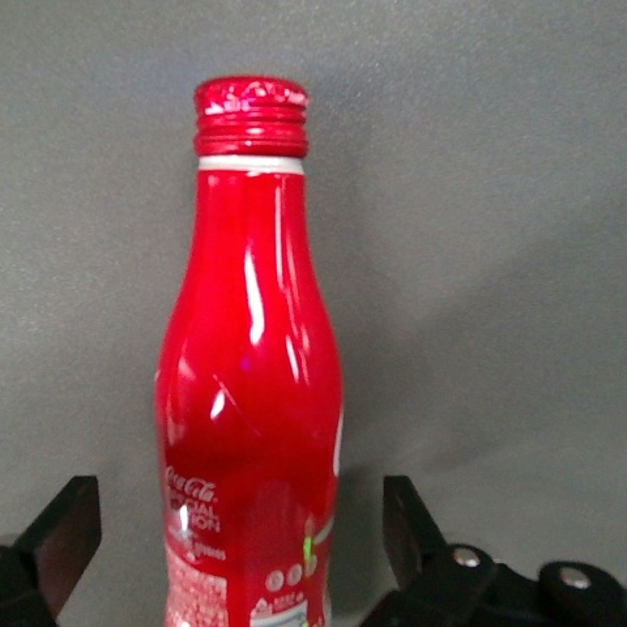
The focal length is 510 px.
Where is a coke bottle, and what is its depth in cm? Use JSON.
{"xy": [247, 366], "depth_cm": 11.2}
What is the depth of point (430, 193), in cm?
15.1
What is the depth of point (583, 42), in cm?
14.1
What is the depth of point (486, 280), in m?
0.155
